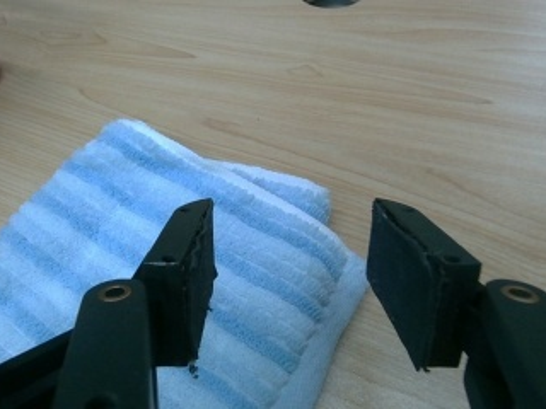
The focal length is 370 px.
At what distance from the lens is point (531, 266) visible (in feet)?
0.47

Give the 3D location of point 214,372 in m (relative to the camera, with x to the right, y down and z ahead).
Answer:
(-0.018, 0.051, 0.111)

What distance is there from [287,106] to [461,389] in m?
0.15

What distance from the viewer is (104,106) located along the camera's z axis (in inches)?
8.47

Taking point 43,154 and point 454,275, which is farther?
point 43,154

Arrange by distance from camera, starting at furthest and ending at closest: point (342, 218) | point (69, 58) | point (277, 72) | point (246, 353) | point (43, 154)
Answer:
point (69, 58) → point (277, 72) → point (43, 154) → point (342, 218) → point (246, 353)

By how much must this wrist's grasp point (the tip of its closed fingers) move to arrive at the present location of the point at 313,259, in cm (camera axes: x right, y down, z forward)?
(0.9, 1.3, 1.7)

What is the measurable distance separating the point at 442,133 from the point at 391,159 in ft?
0.10

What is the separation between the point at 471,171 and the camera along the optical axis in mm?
172

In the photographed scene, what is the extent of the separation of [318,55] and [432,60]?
6.7 cm

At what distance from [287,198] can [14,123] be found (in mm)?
176

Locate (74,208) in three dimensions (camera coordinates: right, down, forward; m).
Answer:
(-0.079, 0.002, 0.145)

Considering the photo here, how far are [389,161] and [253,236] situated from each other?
82mm

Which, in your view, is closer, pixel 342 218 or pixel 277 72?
pixel 342 218

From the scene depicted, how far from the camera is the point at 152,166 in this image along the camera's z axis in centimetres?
15.2

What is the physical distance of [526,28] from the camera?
0.23 meters

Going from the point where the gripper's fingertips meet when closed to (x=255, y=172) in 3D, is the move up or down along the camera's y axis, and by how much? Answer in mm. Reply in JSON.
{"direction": "up", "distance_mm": 20}

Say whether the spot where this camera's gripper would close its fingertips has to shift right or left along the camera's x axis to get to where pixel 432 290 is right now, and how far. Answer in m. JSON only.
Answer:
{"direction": "right", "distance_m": 0.026}

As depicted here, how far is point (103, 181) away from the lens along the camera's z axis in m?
0.15

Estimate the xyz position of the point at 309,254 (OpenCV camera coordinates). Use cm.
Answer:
(1.3, 1.8, 13.1)

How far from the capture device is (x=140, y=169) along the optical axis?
15.1 cm

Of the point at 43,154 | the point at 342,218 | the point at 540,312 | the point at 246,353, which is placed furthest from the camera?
the point at 43,154

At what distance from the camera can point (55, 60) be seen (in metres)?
0.25

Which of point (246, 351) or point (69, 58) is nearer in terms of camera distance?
point (246, 351)

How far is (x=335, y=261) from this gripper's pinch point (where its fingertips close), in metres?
0.03

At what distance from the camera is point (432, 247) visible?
75 mm

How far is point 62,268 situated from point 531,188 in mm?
195
